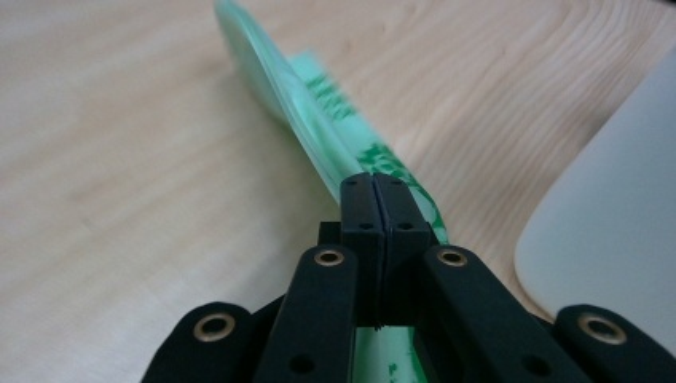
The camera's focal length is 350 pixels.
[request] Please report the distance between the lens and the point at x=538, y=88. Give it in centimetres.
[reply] approximately 25.8 cm
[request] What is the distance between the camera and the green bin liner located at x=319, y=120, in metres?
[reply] approximately 0.175 m
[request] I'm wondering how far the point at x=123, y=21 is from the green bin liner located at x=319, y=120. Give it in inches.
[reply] approximately 8.3 in
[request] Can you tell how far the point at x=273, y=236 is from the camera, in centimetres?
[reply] approximately 17.1 cm
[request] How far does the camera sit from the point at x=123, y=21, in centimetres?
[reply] approximately 27.0 cm
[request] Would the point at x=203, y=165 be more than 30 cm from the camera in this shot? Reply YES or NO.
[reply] NO
